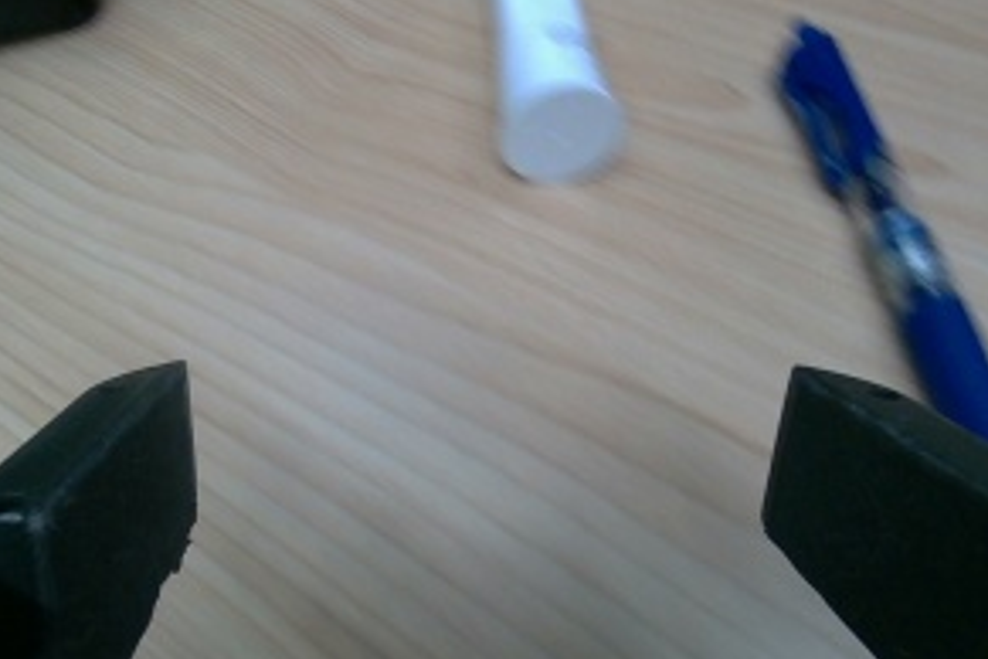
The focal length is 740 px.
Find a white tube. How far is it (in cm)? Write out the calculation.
Pixel: (555, 69)
Edge pixels: (495, 76), (597, 70)
Size in the image = √((597 − 495)² + (76 − 70)²) = 102 px
Actual size ≈ 2.3 cm
Distance from the camera = focal length × actual size / size in the image = 740 × 2.3 / 102 = 16.7 cm
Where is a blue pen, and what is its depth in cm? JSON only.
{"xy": [898, 246], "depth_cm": 15.1}
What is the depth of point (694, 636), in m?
0.12
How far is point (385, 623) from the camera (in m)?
0.12
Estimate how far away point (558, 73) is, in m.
0.16
